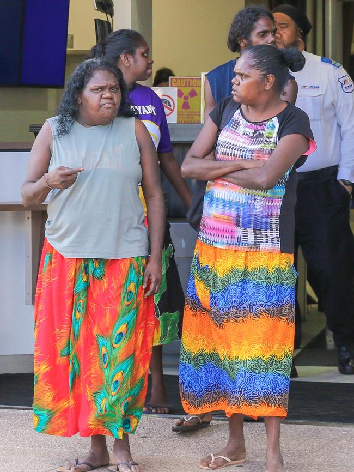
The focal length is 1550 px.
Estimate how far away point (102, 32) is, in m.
11.942
